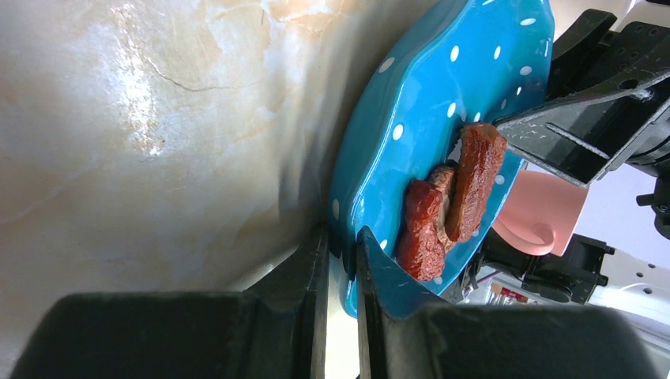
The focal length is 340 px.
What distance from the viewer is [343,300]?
14.9 centimetres

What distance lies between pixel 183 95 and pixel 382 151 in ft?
0.207

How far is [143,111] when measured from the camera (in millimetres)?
78

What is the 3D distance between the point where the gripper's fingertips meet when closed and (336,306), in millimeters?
64

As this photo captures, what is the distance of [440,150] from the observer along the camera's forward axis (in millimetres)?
183

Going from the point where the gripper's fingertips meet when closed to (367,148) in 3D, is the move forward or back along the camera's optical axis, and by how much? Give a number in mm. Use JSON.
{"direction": "back", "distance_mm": 31}

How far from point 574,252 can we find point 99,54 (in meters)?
0.528

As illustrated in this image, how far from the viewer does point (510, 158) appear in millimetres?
244

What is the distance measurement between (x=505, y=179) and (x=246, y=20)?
0.216 metres

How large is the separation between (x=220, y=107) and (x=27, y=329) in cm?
6.6

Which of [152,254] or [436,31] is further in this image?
[436,31]

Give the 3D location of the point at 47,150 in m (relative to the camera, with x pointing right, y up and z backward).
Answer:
(-0.057, 0.008, -0.065)

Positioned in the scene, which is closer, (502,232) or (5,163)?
(5,163)

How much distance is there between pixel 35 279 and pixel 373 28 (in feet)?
0.441

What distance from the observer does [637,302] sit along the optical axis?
39.8 centimetres

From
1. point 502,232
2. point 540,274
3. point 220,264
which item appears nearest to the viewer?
point 220,264

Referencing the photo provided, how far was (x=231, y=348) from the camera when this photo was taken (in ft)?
0.102

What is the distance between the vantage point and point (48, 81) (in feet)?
0.205

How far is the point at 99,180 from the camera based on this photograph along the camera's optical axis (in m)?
0.074

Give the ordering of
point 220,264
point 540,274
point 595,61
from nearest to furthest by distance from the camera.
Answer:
1. point 220,264
2. point 595,61
3. point 540,274

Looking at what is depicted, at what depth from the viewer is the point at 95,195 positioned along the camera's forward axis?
0.075m

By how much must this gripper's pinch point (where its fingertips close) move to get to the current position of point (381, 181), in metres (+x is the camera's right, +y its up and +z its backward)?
(0.018, 0.023, -0.004)

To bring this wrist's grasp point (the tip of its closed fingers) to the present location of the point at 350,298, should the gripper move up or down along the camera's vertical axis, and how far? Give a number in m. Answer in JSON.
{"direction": "down", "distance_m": 0.028}

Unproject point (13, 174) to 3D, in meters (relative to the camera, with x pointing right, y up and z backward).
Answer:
(-0.061, 0.003, -0.063)

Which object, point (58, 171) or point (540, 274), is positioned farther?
point (540, 274)

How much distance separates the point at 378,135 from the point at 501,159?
11.0 cm

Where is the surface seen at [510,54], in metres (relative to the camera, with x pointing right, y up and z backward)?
(0.093, 0.075, -0.186)
